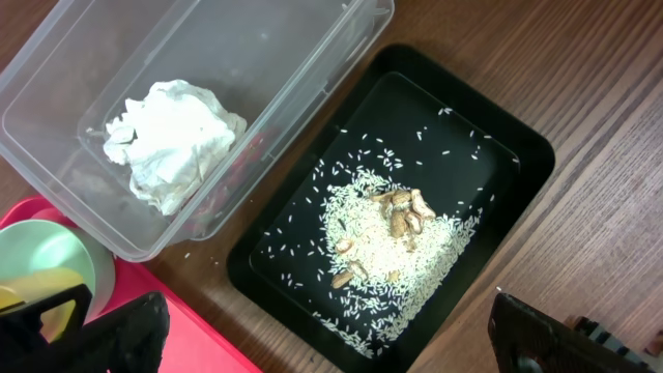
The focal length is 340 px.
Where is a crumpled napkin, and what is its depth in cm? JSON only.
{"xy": [170, 135], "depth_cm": 30.8}
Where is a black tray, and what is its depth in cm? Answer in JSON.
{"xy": [518, 155], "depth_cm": 32.5}
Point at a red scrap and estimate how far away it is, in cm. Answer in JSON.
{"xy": [246, 155], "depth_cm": 27.0}
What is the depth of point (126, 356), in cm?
7.7
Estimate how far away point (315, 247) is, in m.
0.334
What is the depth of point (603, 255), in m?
0.320
